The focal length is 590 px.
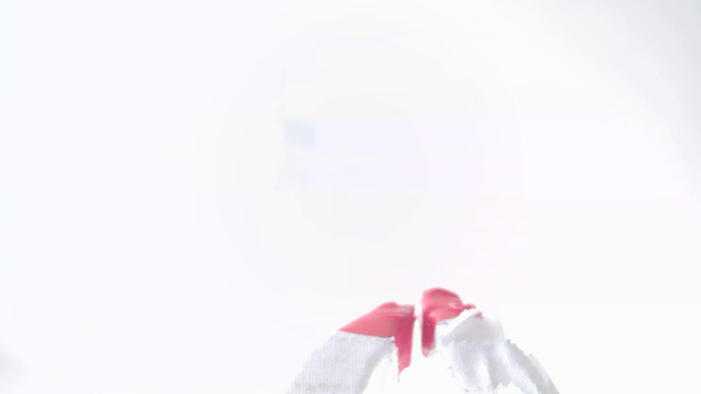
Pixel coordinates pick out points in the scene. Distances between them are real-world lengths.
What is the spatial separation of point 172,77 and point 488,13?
0.141 metres

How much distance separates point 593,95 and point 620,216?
0.191 ft

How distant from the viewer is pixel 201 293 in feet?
0.938

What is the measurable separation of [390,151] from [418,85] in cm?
3.1

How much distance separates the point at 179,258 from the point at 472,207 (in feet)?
0.472

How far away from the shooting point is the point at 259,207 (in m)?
0.270

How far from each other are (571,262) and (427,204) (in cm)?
7.4

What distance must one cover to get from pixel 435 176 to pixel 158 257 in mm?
143

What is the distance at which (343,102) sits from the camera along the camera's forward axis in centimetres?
25.0

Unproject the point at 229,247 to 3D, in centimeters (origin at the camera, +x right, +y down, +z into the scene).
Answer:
(-5.8, 2.5, 27.7)

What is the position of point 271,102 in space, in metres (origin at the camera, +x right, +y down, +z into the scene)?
(-0.035, -0.041, 0.254)

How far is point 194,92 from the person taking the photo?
0.254m

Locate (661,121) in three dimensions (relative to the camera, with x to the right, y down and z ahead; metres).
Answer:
(0.141, -0.034, 0.233)

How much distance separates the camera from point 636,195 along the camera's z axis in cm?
24.4

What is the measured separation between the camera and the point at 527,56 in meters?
0.234

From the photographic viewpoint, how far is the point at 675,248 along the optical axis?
24.7 centimetres

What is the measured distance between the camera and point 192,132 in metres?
0.261

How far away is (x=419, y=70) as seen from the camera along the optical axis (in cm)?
24.2
